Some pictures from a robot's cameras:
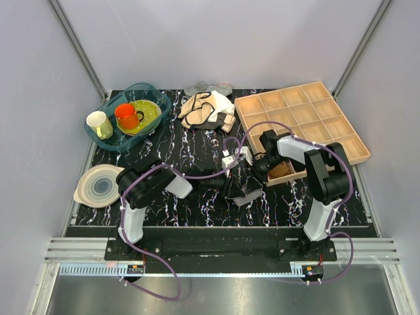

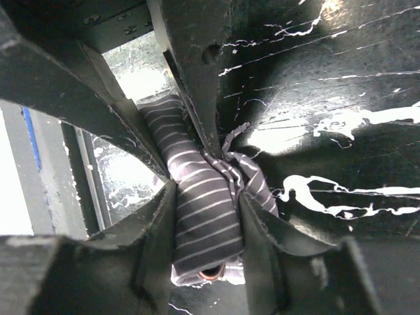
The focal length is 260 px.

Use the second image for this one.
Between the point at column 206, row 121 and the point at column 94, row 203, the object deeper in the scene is the point at column 94, row 203.
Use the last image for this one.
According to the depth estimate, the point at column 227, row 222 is 12.1 cm from the camera.
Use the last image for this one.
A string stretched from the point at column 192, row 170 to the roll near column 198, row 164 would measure 0.5 cm.
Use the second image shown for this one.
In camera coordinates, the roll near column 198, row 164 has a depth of 13.3 cm.
